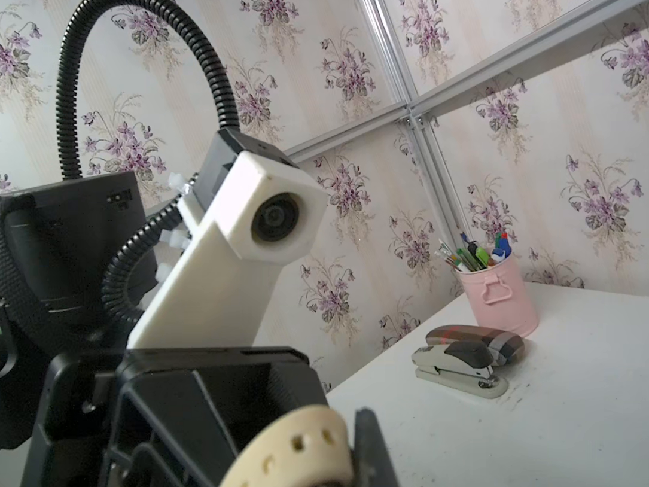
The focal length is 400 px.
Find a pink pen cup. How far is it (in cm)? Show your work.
Pixel: (501, 306)
Endpoints: (472, 311), (526, 290)
Span in pixels = sqrt((526 - 472)^2 + (311 - 290)^2) = 58 px
Physical span: about 8.5 cm
Depth = focal length * physical span / span in pixels = 400 * 8.5 / 58 = 58.6 cm
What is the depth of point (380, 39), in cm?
85.5
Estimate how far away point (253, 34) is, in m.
0.76
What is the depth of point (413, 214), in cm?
88.8
